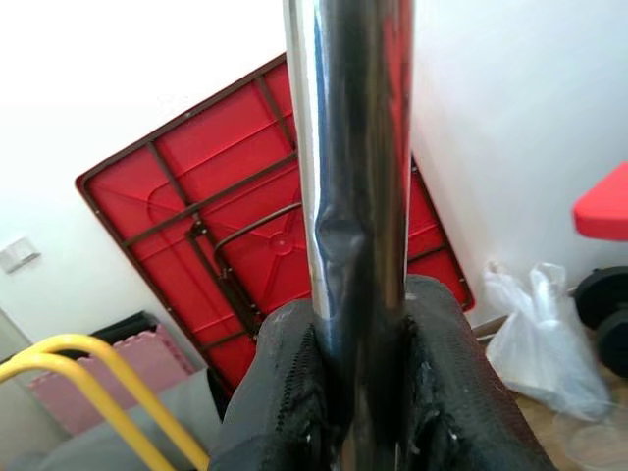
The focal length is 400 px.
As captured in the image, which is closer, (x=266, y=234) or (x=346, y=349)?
(x=346, y=349)

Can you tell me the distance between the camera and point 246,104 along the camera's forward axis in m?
0.998

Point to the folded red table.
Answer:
(264,225)

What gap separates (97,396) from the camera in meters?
0.979

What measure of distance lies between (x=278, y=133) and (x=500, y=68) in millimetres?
577

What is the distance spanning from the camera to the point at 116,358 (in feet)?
3.271

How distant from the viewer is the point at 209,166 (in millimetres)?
1058

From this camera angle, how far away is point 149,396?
103.6cm

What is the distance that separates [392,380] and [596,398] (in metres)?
1.101

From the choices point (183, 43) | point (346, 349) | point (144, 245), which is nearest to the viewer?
point (346, 349)

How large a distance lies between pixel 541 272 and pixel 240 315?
803 millimetres

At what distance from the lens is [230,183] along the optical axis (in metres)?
1.071

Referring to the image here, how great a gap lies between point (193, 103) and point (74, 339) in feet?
2.160

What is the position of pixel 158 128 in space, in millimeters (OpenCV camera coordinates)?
(-404, -266, 1033)

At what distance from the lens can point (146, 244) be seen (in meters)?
1.152

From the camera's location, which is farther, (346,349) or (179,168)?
(179,168)

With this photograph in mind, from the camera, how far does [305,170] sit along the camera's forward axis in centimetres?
7.8

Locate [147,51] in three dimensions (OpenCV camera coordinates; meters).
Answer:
(-0.420, -0.451, 1.003)
